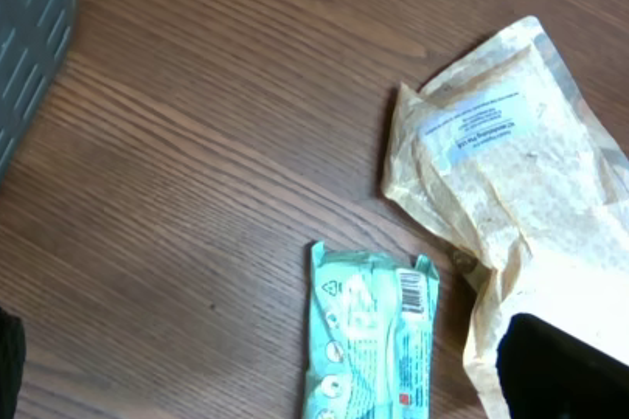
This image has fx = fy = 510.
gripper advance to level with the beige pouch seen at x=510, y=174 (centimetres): 19
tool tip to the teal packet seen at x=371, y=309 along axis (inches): 6
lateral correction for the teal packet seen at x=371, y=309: right
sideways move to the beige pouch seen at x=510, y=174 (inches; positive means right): 6
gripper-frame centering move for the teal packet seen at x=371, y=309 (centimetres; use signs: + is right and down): 7, 14
